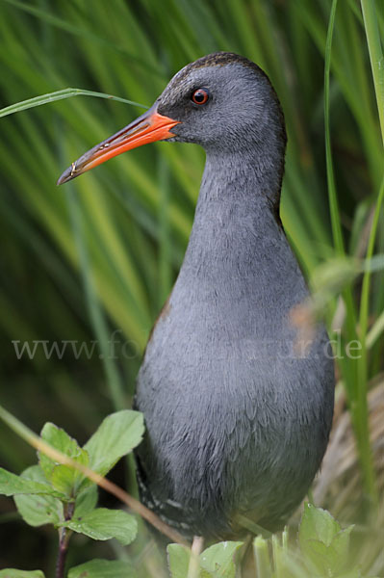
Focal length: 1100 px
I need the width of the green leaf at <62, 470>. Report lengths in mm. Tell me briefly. About 15 mm.
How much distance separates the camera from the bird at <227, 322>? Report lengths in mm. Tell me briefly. Around 350 mm.
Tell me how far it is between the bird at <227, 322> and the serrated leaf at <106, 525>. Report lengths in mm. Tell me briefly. About 73 mm apart.
